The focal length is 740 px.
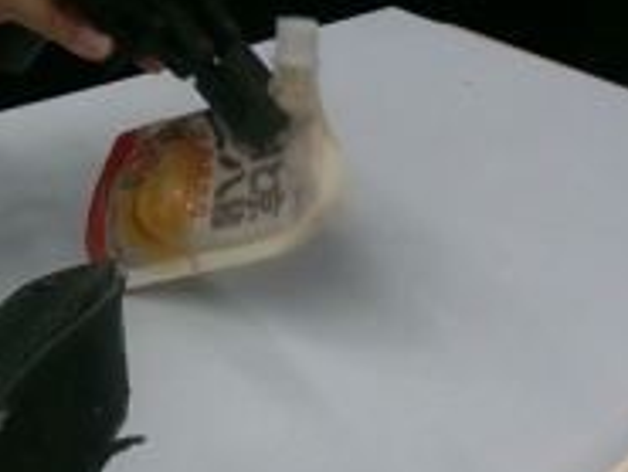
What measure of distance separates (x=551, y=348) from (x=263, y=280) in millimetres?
144

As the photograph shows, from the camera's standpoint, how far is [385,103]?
55.2cm

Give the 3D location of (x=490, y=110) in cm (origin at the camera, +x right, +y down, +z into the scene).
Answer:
(12.9, -9.1, 53.8)

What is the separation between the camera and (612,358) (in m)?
0.319

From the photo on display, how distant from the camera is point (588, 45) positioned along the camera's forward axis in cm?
144.8

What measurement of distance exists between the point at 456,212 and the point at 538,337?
0.364 feet

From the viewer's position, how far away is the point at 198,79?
31.8 cm

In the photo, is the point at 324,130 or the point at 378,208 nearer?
the point at 324,130

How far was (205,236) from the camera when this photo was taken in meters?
0.343

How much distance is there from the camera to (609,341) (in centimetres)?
32.7

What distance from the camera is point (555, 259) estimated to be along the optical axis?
15.02 inches

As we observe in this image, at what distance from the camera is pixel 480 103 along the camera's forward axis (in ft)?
1.791

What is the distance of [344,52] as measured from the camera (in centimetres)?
64.4

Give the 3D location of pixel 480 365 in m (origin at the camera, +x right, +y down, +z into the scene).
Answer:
(0.073, 0.057, 0.318)

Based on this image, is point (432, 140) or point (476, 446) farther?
point (432, 140)

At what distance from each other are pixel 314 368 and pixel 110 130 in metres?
0.288

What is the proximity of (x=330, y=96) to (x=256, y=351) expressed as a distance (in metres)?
0.286

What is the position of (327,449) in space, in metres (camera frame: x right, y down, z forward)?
(0.006, 0.083, 0.283)

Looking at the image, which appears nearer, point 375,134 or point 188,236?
point 188,236

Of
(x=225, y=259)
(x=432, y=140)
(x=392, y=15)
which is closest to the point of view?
(x=225, y=259)

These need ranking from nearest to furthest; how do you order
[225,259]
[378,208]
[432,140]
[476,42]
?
[225,259] → [378,208] → [432,140] → [476,42]

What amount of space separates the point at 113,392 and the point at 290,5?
1.346m

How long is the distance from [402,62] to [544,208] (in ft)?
0.796
